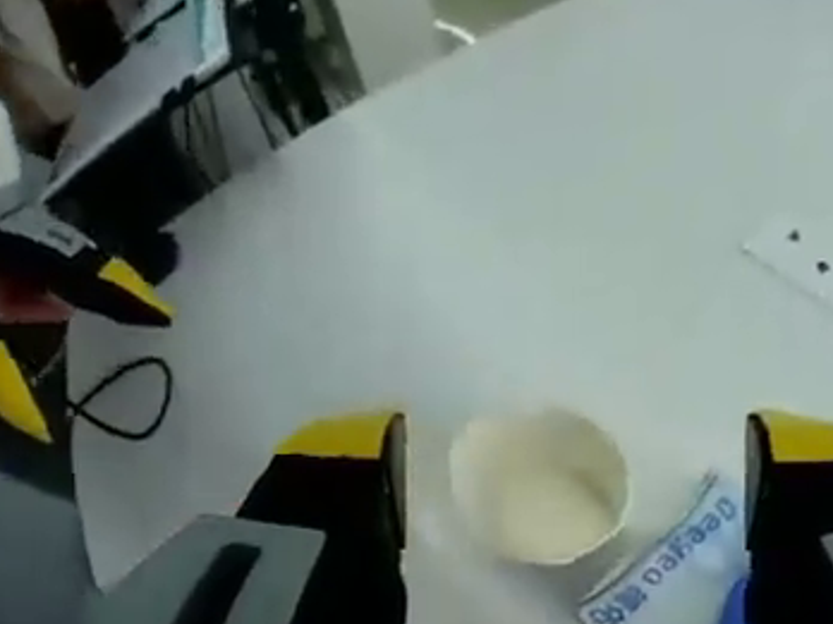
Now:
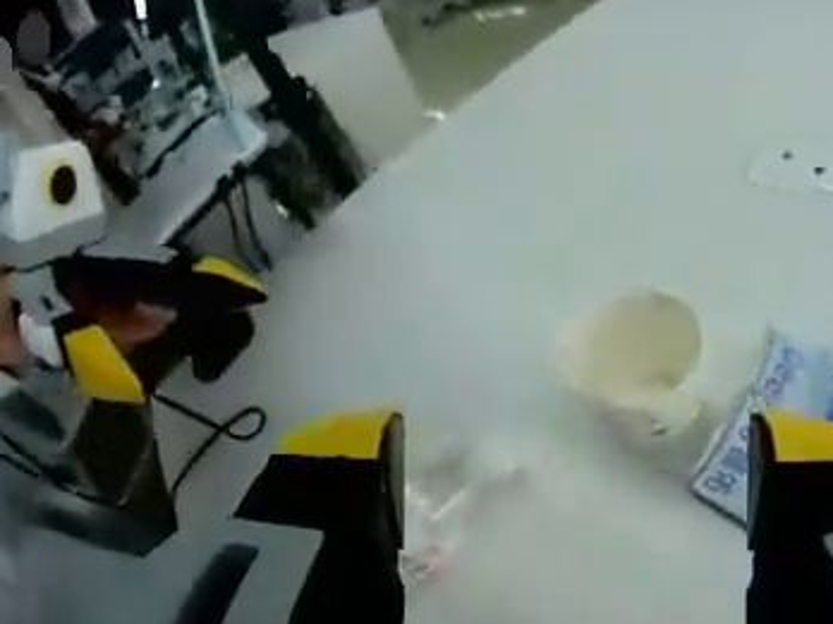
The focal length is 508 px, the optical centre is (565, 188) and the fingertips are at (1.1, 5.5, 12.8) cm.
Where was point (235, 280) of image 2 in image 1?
[133, 293]
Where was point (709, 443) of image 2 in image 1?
[608, 575]
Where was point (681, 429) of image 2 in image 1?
[583, 552]
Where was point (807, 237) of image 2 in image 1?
[785, 352]
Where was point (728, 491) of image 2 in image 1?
out of view
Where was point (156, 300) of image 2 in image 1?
[63, 293]
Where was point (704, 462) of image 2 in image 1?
[597, 592]
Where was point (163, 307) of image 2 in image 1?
[69, 302]
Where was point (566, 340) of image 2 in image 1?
[464, 450]
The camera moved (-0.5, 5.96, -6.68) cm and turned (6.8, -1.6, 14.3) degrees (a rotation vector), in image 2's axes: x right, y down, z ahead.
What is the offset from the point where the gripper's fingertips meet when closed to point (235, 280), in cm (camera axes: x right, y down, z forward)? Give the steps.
Same point in image 1: (133, 293)
Lens distortion: too large to triangulate
Depth ≈ 23.6 cm
Right of the camera ≈ -18.4 cm
Down from the camera ≈ 5.2 cm
From the fingertips = (right, down, depth) − fingertips = (-18.4, 5.2, 23.6) − (1.1, 5.5, 12.8) = (-19.5, -0.3, 10.8) cm
Between the fingers? no
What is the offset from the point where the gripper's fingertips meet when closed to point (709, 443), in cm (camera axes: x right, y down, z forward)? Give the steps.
Same point in image 1: (608, 575)
Lens distortion: too large to triangulate
Depth ≈ 23.3 cm
Right of the camera ≈ 7.5 cm
Down from the camera ≈ 13.3 cm
From the fingertips = (right, down, depth) − fingertips = (7.5, 13.3, 23.3) − (1.1, 5.5, 12.8) = (6.4, 7.8, 10.5) cm
Between the fingers? no
